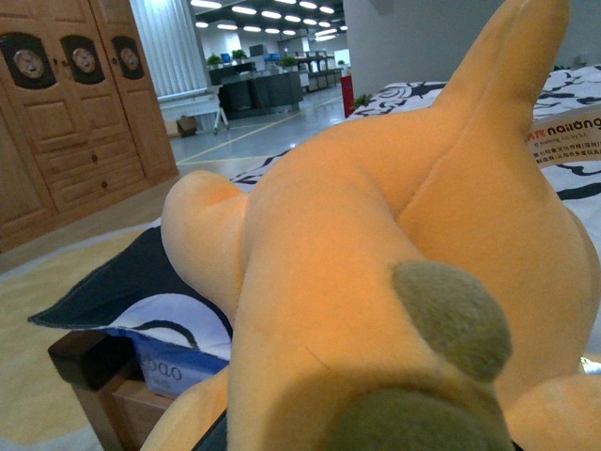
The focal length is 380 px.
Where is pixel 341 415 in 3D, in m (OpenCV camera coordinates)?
(0.008, 0.038, 0.075)

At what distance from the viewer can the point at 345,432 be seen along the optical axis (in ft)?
0.241

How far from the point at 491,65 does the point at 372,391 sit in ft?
0.402

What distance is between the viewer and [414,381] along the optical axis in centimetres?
7.4

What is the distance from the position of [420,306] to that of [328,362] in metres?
0.023

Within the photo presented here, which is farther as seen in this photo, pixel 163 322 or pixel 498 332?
pixel 163 322

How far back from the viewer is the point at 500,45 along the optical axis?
0.134 m

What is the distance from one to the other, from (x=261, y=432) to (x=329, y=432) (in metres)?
0.015

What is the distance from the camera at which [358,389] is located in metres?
0.076

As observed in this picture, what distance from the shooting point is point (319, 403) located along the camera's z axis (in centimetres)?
7.7

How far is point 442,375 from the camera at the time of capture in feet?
0.240

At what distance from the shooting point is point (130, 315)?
274 mm

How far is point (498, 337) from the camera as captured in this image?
7.6 cm

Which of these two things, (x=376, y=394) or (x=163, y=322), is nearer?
(x=376, y=394)

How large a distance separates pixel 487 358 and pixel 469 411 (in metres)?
0.011

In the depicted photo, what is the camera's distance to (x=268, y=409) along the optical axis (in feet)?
0.266

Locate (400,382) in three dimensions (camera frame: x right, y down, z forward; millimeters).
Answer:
(20, 31, 75)

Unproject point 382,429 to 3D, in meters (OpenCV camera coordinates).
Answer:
(0.016, 0.038, 0.071)
